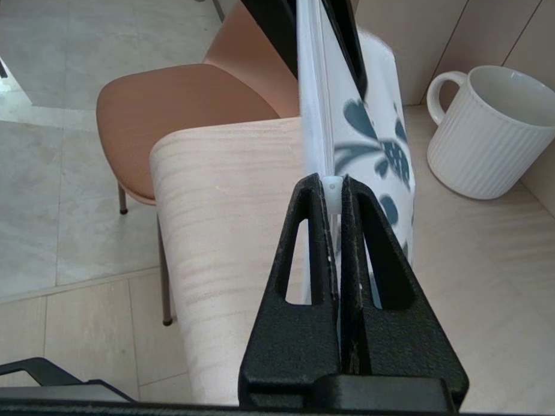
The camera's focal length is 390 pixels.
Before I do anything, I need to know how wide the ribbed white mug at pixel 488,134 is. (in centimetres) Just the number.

12.4

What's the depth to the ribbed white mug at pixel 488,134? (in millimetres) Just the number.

319

